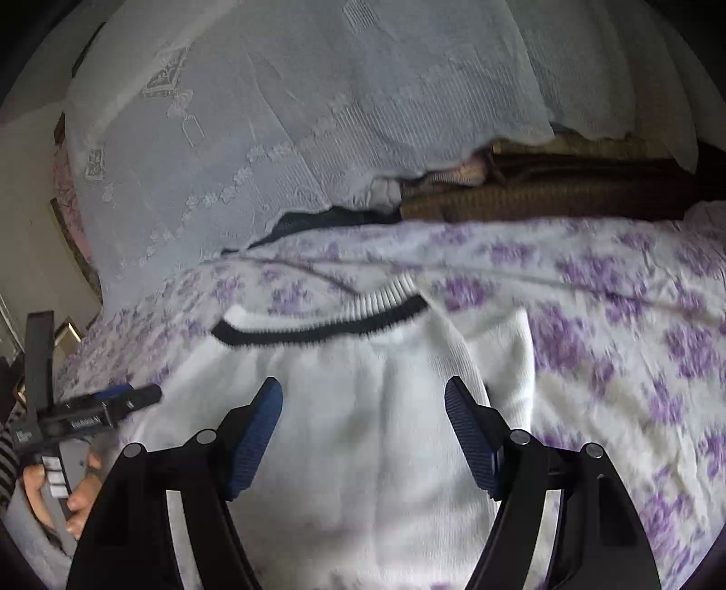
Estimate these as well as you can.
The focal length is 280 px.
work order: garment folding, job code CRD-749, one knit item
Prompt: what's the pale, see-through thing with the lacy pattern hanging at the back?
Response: a draped lace cloth

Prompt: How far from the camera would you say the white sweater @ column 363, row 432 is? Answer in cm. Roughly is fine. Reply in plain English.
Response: Depth: 18 centimetres.

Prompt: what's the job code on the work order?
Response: CRD-749

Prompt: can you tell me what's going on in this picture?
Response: a two-fingered black gripper is reaching toward a white garment laid out on floral fabric, with a pale lacy cloth draped behind it and a hand holding another device at the left.

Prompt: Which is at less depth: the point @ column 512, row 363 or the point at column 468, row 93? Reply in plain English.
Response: The point @ column 512, row 363, I think.

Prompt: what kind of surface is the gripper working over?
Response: it's a white fabric surface with a purple floral print, like a bedspread.

